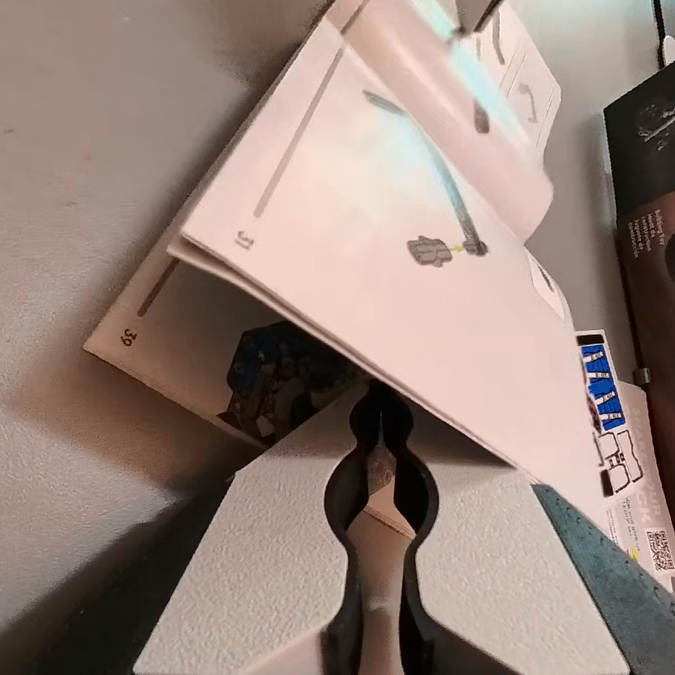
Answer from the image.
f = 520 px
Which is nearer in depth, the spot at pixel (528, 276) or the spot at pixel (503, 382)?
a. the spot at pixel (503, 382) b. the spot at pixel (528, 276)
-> a.
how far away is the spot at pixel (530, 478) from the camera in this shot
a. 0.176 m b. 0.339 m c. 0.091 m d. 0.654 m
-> c.
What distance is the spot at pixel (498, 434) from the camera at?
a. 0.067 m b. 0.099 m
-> b.
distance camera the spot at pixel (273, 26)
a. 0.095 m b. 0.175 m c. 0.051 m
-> b.
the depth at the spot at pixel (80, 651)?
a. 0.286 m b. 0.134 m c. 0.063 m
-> c.
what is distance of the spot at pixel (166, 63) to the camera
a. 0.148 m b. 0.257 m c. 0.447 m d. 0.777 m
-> a.
